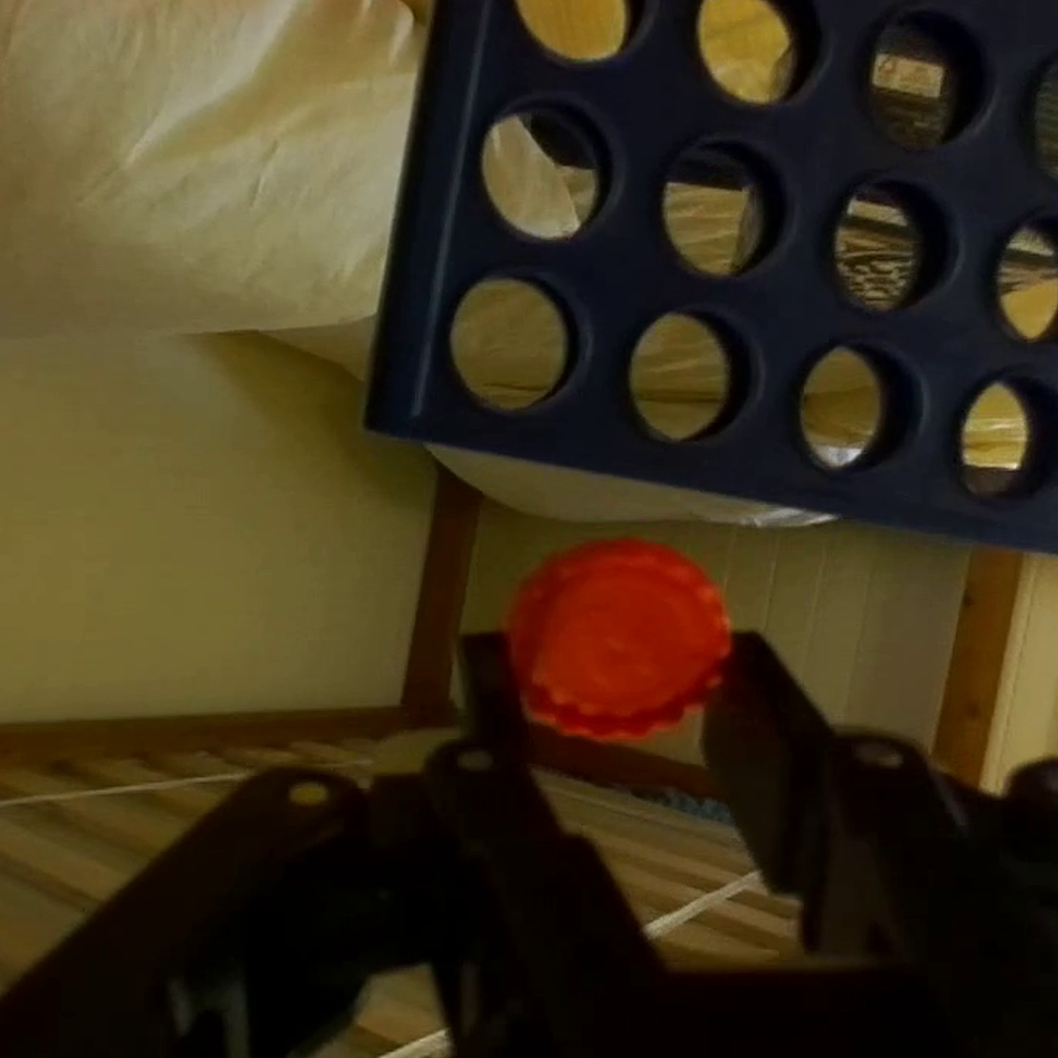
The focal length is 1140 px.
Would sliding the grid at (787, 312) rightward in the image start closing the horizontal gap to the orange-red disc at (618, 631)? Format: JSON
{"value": "no"}
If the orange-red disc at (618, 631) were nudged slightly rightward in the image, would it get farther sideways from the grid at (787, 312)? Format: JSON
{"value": "no"}
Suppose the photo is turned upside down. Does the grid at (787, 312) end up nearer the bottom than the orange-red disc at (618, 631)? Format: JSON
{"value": "yes"}
